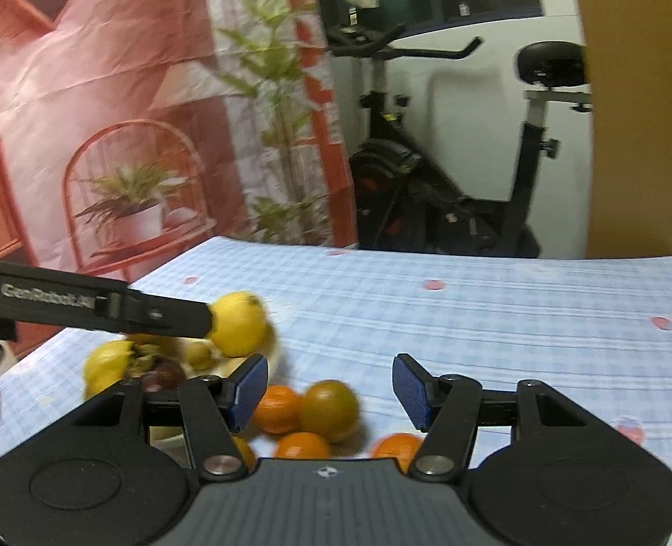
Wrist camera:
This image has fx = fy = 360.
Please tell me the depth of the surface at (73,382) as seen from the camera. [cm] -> Estimated at 30.8 cm.
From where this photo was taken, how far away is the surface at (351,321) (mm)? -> It's about 357 mm away.
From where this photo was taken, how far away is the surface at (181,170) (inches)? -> 35.4 in.
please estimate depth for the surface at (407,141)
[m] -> Looks like 1.113 m.
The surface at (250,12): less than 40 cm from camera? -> no
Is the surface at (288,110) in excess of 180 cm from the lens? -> no
